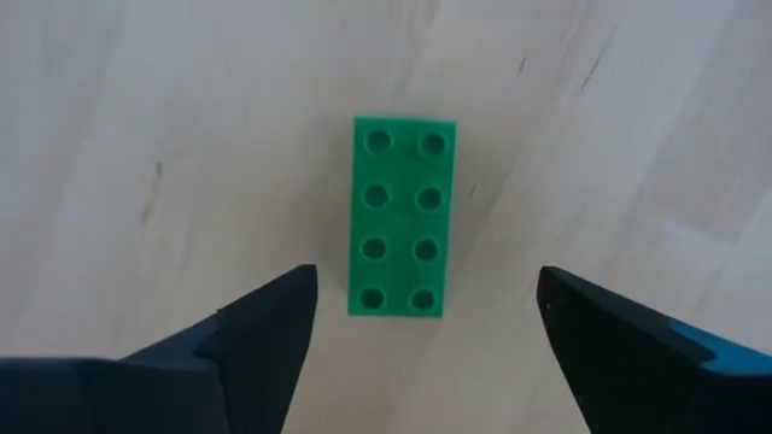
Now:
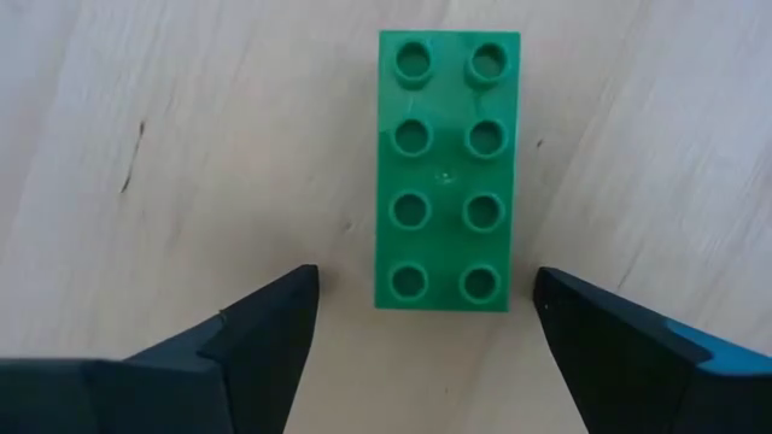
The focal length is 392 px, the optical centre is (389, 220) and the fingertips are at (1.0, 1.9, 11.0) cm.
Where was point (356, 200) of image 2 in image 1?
[334, 222]
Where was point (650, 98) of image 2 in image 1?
[554, 158]
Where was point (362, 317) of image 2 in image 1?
[337, 320]
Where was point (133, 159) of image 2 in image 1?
[151, 192]
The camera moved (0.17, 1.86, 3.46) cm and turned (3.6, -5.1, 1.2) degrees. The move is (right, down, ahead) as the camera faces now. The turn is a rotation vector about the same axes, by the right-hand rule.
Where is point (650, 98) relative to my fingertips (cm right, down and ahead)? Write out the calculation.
In image 1: (554, 158)
Lens distortion: small
Without the rotation = (554, 158) rotated by (-3.6, 5.1, -1.2) degrees = (594, 177)
Shift in y = 177 - 98 = 79 px
Pixels from centre = 177 - 220 = -43 px
Depth = (focal length · move down - pixels from centre · move ahead) / shift = (392 · 1.86 - (-43) · 3.46) / 79 = (729.12 - (-148.78)) / 79 = 877.9 / 79 = 11.1 cm
Right of the camera = (x - centre x) · depth / focal length = (650 - 389) · 11.1 / 392 = 7.4 cm
Down from the camera = (y - centre y) · depth / focal length = (98 - 220) · 11.1 / 392 = -3.5 cm
Offset = (right, down, depth) - fingertips = (7.4, -3.5, 11.1) - (1.0, 1.9, 11.0) = (6.4, -5.4, 0.1) cm
If I closed now, would that point be between the fingertips? no
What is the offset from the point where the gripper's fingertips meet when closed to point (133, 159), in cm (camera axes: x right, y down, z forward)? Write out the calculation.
In image 1: (151, 192)
Lens distortion: small
Without the rotation = (151, 192) rotated by (-3.6, 5.1, -1.2) degrees = (197, 222)
Shift in x = 197 - 133 = 64 px
Pixels from centre = 197 - 389 = -192 px
Depth = (focal length · move right - pixels from centre · move ahead) / shift = (392 · 0.17 - (-192) · 3.46) / 64 = (66.64 - (-664.32)) / 64 = 730.96 / 64 = 11.4 cm
Right of the camera ≈ -7.6 cm
Down from the camera ≈ -1.8 cm
Offset = (right, down, depth) - fingertips = (-7.6, -1.8, 11.4) - (1.0, 1.9, 11.0) = (-8.6, -3.7, 0.4) cm
If I closed now, would that point be between the fingertips? no
